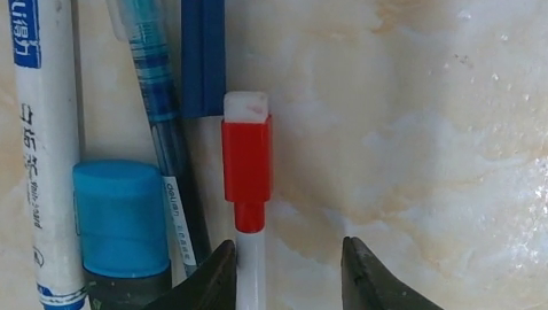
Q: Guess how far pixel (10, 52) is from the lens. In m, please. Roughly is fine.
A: approx. 0.15 metres
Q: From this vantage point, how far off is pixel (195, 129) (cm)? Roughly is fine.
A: approx. 15 centimetres
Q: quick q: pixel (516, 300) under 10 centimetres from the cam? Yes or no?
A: no
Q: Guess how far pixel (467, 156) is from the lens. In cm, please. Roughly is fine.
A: approx. 14 centimetres
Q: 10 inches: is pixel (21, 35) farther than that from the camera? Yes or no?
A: no
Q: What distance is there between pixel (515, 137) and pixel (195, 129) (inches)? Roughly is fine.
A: approx. 4 inches
